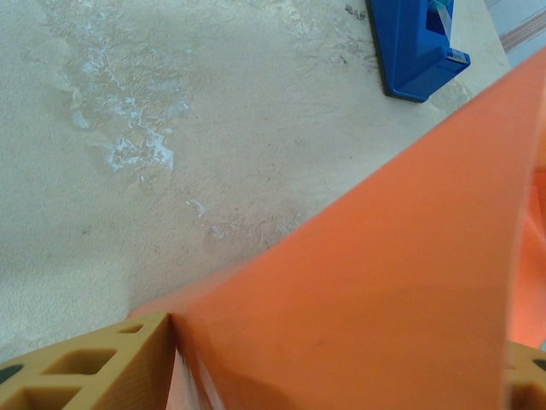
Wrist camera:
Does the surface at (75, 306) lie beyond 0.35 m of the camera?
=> no
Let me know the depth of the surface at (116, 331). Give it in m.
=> Somewhere near 0.078 m.
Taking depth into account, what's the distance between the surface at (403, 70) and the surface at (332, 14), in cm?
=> Roughly 9.6 cm in a straight line.
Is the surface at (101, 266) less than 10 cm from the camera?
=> no
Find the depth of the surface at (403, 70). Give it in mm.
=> Looks like 338 mm.
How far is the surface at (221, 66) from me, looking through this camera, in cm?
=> Close to 26.9 cm.
